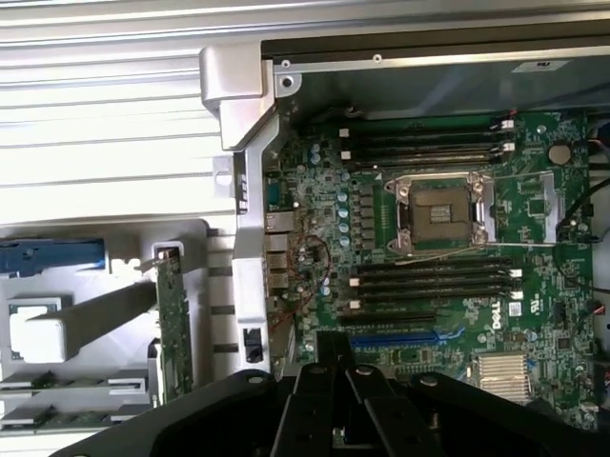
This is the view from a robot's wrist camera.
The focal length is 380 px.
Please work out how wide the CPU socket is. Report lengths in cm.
8.4
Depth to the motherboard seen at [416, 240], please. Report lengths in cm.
35.0
